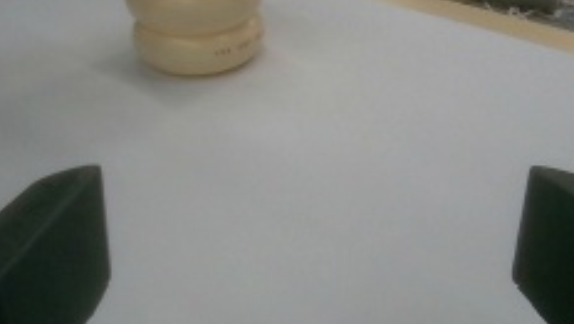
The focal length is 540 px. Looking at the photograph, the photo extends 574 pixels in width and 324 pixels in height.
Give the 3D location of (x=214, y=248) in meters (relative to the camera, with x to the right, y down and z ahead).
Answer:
(-0.036, 0.042, 0.264)

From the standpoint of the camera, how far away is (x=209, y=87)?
0.385 m

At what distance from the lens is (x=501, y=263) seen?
0.260 metres

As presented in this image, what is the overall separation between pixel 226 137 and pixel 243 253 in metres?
0.099

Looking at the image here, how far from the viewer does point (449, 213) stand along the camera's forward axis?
11.25 inches

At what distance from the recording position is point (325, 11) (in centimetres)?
49.6

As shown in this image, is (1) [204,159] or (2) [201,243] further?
(1) [204,159]

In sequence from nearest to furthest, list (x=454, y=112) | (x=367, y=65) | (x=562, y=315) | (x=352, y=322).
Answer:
(x=562, y=315)
(x=352, y=322)
(x=454, y=112)
(x=367, y=65)

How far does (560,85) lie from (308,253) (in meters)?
0.249

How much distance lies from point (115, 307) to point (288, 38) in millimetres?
285

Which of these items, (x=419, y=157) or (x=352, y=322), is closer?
(x=352, y=322)

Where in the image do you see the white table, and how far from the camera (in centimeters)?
(382, 169), 31.5 centimeters

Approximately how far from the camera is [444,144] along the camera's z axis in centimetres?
33.4

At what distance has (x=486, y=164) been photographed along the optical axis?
12.61 inches

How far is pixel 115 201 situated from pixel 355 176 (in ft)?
0.440

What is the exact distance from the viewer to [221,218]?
280 millimetres

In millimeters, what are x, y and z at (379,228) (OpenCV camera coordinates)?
(47, 34, 277)

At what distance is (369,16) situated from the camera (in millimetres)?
490
